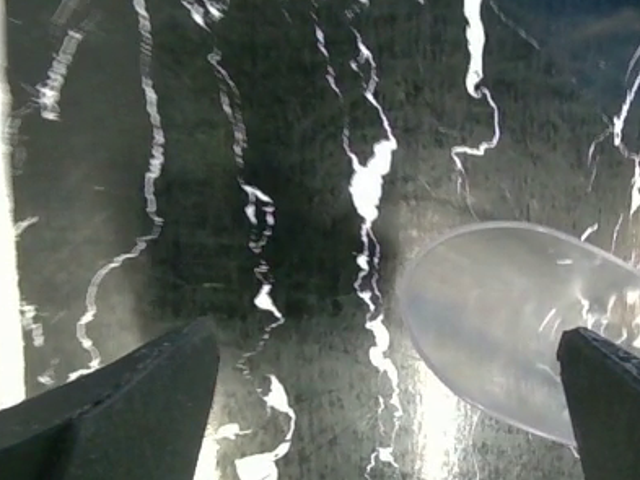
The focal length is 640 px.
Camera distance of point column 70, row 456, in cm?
8.9cm
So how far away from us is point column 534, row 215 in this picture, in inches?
8.8in
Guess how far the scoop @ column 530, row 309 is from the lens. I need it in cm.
22.6cm
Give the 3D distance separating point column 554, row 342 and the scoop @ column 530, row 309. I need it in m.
0.017m
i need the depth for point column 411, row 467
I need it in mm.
229mm
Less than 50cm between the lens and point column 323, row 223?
Yes
